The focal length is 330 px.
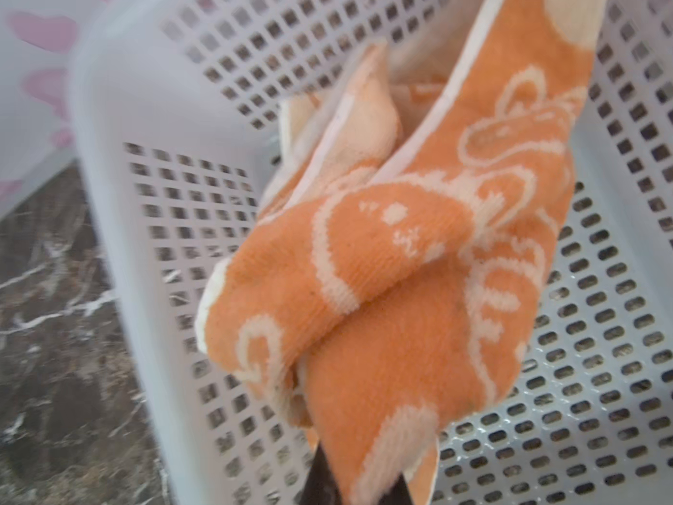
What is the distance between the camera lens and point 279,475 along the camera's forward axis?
0.153 metres

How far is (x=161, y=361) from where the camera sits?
0.133 meters

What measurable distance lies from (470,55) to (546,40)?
28mm

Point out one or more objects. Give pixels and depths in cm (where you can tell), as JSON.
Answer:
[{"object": "orange-and-cream towel", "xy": [392, 313]}, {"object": "white basket", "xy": [106, 223], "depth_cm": 14.4}]

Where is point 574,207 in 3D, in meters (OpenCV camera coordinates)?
(0.140, -0.025, 0.183)

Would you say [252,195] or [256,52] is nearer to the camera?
[256,52]

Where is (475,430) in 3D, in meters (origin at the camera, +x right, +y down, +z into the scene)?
(0.085, 0.101, 0.193)

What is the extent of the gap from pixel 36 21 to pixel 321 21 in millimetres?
211

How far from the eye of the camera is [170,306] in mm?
144

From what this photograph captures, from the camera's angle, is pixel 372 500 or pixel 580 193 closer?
pixel 372 500

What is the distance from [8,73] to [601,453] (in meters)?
0.464

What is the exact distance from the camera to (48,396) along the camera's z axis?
11.80 inches

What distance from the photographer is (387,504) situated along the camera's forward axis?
0.063 meters

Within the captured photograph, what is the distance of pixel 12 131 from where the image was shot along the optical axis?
0.982 ft

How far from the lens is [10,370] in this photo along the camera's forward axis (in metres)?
0.315

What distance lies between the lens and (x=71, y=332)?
0.969ft

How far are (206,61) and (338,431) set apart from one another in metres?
0.179

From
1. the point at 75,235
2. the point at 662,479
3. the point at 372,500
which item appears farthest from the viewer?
the point at 75,235
